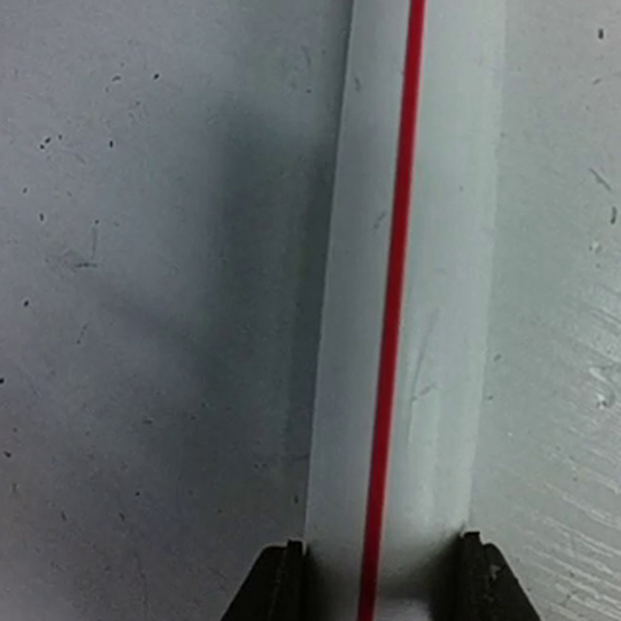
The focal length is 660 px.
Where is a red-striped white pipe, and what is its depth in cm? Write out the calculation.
Position in the image: (401, 353)
Edges: (331, 239), (489, 252)
Span in the image = √((489 - 331)² + (252 - 239)²) = 159 px
Real span ≈ 2.7 cm
Depth = focal length · real span / span in the image = 660 · 2.7 / 159 = 11.2 cm
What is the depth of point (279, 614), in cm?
7.1
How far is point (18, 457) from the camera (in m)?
0.12
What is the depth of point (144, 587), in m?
0.12
